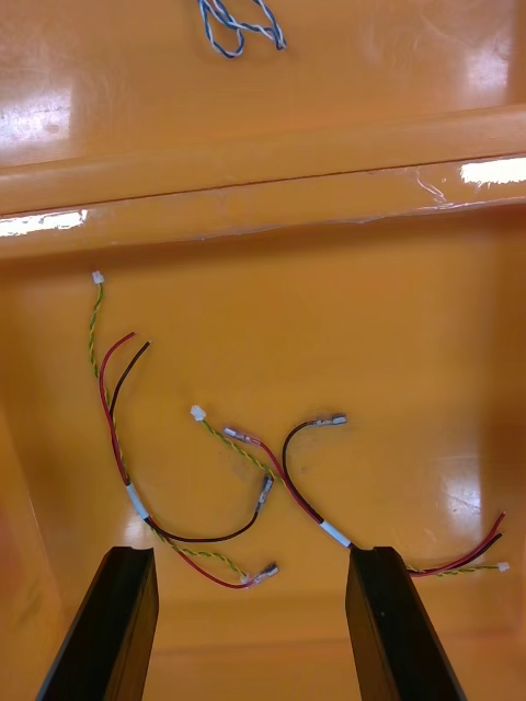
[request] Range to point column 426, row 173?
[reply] approximately 146 mm
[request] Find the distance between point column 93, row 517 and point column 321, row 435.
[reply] approximately 148 mm
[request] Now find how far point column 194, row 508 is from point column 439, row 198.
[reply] approximately 210 mm
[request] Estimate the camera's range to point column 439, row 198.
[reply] approximately 149 mm
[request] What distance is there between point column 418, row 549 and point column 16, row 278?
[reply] approximately 280 mm
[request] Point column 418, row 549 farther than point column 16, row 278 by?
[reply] approximately 41 mm
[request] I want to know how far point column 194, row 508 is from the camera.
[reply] approximately 260 mm
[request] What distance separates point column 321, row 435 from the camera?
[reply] approximately 245 mm
